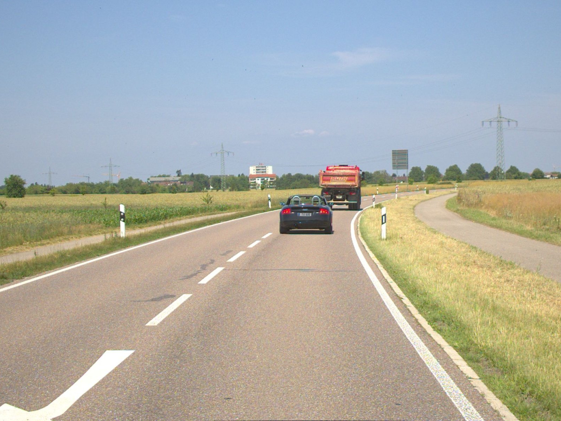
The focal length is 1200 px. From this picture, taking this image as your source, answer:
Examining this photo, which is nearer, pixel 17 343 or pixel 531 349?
pixel 531 349

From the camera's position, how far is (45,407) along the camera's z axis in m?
8.30

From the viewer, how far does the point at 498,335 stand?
12.0 m

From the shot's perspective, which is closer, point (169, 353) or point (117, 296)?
point (169, 353)

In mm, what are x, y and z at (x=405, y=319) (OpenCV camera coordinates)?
(1464, 1273, 14096)

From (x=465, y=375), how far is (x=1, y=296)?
868 centimetres

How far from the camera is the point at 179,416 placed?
799cm

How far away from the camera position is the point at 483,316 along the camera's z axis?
13.6 metres

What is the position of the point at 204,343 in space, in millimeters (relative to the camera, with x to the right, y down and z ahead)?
(-739, 1290, 11765)

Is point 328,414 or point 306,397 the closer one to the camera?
point 328,414

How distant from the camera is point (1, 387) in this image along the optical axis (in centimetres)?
914

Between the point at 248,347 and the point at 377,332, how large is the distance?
1.73 m

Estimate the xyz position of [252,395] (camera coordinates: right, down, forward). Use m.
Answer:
(-0.20, 1.35, 8.85)

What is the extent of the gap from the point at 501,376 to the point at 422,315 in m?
4.49

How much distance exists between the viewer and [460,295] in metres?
16.0

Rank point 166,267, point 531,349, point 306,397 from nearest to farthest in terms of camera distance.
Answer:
point 306,397 → point 531,349 → point 166,267

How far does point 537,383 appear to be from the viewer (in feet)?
30.4

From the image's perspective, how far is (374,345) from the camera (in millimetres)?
11588

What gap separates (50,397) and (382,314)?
21.1 feet

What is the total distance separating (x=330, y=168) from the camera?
77.8 meters

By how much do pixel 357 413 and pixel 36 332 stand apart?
529 centimetres

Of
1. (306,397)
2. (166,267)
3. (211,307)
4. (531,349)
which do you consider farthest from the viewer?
(166,267)

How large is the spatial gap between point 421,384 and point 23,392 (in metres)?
3.05
